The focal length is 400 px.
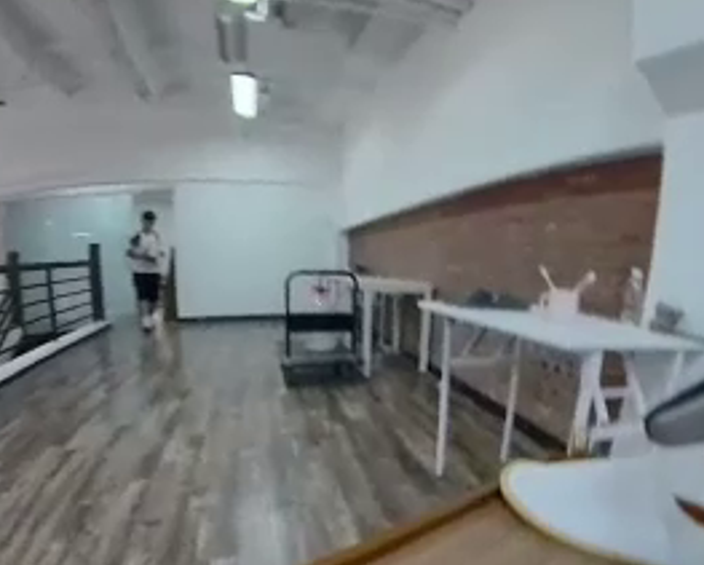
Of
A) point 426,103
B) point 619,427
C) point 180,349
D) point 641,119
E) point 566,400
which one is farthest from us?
point 180,349

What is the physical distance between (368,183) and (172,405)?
132.66 inches

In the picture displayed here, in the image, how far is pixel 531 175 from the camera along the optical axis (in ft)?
6.651

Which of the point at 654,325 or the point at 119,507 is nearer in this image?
the point at 654,325

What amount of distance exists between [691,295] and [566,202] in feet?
3.101

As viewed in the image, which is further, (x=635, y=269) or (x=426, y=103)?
(x=426, y=103)

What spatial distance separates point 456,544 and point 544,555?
0.232ft

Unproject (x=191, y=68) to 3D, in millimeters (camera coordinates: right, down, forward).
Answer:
(-2036, -2787, 5132)

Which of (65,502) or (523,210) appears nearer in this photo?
(65,502)

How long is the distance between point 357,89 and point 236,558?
5079 millimetres

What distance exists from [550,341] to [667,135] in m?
0.940

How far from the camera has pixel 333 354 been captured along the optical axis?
124.21 inches

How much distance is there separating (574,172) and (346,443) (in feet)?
5.661

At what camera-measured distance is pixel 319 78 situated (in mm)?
4900

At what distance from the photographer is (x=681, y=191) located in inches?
42.11

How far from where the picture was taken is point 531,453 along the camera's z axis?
1700 mm

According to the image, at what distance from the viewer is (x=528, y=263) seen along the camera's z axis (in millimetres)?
2107

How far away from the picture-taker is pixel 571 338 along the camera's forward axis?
2.663ft

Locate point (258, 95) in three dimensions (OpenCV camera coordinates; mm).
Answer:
(-1091, -2196, 4808)

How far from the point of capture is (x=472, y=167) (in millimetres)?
2526

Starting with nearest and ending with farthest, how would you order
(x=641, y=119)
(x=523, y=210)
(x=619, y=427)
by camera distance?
(x=619, y=427)
(x=641, y=119)
(x=523, y=210)

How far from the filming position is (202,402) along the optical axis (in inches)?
98.48

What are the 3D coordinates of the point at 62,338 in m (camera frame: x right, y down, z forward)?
(-3.450, 0.462, 4.419)
